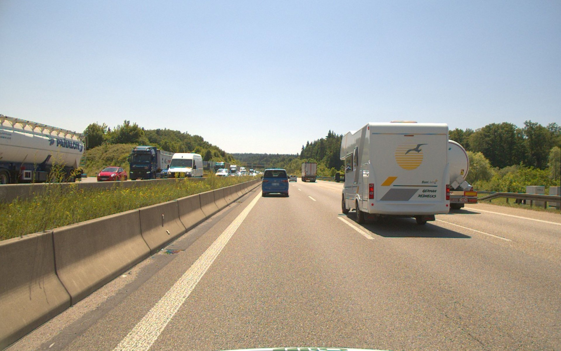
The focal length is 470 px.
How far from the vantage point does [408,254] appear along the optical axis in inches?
358

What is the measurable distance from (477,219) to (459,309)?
12222 mm

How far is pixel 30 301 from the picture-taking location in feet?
15.5

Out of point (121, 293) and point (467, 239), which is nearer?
point (121, 293)

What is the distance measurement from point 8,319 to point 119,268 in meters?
2.85

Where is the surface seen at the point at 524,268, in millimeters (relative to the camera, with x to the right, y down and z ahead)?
(3979, 1523, 7850)

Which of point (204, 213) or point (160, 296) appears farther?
point (204, 213)

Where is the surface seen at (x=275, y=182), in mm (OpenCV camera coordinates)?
(-664, 609, 31377)

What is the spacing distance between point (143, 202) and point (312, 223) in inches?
236

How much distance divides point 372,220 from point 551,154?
246ft

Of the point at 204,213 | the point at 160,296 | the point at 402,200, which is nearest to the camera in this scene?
the point at 160,296

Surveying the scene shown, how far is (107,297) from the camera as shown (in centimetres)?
583

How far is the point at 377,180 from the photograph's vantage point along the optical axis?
40.5 ft

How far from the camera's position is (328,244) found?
10306 millimetres

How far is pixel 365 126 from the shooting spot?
1415 cm

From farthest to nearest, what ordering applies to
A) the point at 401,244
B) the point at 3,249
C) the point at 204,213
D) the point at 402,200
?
the point at 204,213 → the point at 402,200 → the point at 401,244 → the point at 3,249

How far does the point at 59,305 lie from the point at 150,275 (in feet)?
6.92

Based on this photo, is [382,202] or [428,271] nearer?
[428,271]

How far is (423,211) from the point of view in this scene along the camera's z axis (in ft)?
39.4

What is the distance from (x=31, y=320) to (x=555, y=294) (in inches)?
239

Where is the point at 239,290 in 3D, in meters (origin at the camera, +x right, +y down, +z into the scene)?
(-0.60, 1.48, 6.20)

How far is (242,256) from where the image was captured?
8639 millimetres

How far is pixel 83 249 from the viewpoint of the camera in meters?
6.18
